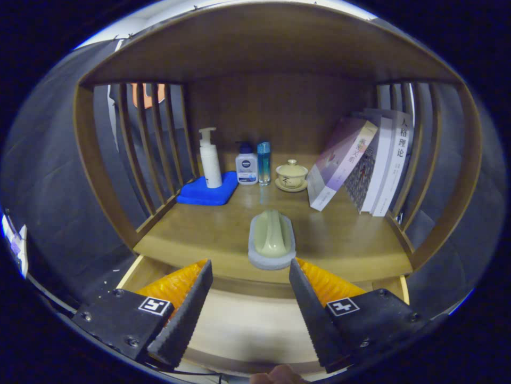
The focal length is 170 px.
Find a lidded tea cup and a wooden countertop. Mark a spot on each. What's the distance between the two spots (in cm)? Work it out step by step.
Lidded tea cup: at (292, 174), depth ~ 40.5 cm
Wooden countertop: at (206, 234), depth ~ 30.9 cm
Difference in the image plane ~ 23.2 cm
Depth difference = 40.5 - 30.9 = 9.6 cm
Straight-line distance = sqrt(difference in the image plane**2 + depth difference**2) = sqrt(23.2**2 + 9.6**2) = 25.1 cm
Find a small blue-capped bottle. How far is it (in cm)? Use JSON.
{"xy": [246, 167], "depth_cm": 46.0}
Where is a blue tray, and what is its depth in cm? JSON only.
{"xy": [206, 192], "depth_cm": 41.2}
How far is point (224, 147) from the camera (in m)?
0.484
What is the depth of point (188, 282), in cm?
9.9
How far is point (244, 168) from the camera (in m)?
0.464
